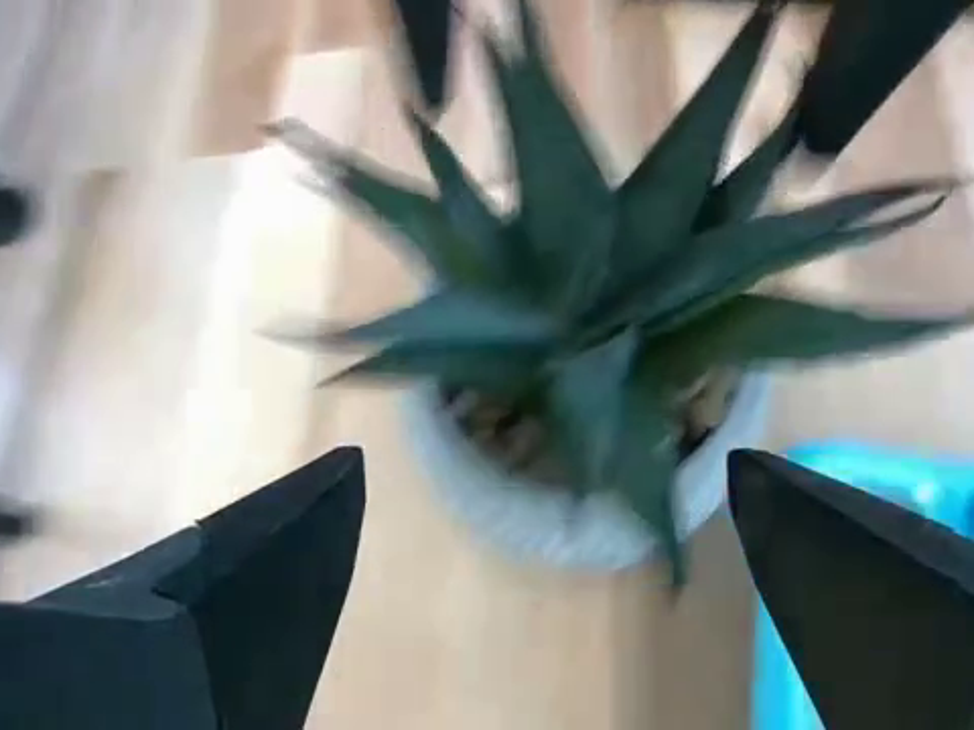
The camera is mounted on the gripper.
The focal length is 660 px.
Question: Distance, please: fingertips to the small trailing succulent @ (581, 321). In centimeters, please. A rough figure will do. Number only.
Answer: 4

